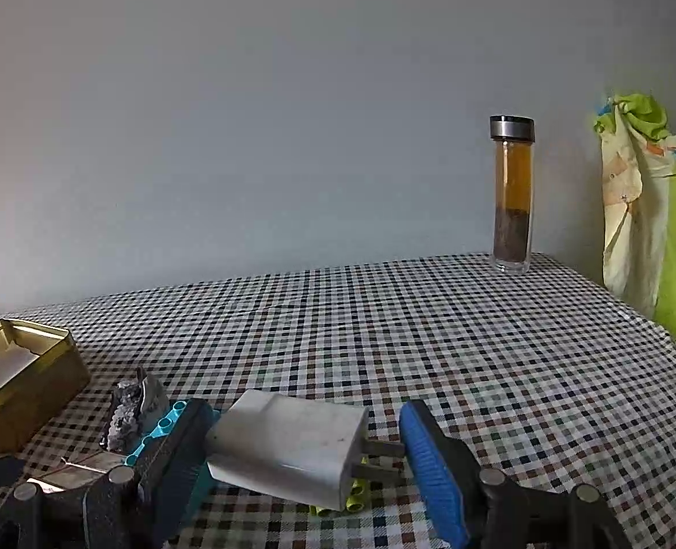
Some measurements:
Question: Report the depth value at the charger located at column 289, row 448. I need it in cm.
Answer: About 9.2 cm from the camera.

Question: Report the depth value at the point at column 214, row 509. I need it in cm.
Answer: About 15.1 cm from the camera.

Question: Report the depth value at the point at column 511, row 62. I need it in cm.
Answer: About 42.5 cm from the camera.

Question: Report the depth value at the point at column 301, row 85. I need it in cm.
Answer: About 41.5 cm from the camera.

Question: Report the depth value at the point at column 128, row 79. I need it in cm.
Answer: About 37.6 cm from the camera.

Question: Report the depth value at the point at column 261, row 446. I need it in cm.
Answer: About 9.2 cm from the camera.

